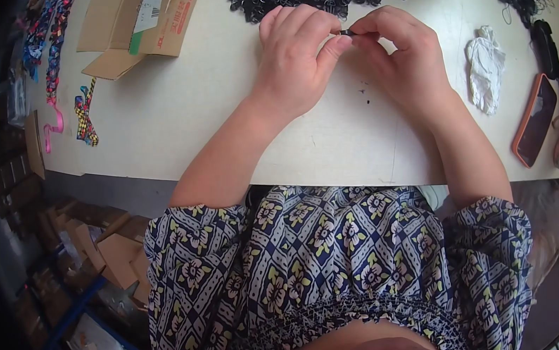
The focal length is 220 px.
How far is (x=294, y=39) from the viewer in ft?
0.513

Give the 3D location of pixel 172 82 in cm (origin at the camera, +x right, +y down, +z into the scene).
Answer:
(-17.0, -13.7, 28.4)

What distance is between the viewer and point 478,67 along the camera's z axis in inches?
6.43

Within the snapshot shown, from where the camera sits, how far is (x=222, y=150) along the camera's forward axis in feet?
0.757

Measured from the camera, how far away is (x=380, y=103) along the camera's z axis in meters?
0.234

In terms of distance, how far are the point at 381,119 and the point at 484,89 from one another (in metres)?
0.164

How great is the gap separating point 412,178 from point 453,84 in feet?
0.473

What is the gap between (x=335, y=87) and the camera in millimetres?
238

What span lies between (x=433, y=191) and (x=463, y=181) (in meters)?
0.266

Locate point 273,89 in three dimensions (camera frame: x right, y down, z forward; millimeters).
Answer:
(-7, -78, 189)

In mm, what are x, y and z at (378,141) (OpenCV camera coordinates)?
(125, -42, 253)

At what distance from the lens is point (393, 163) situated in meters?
0.257

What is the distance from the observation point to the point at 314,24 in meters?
0.144

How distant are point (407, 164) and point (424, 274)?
0.147 metres

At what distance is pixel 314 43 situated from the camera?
15.5 cm

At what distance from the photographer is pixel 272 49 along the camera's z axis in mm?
173

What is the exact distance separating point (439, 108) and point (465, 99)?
0.122 meters

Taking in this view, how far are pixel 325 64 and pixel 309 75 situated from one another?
19 mm
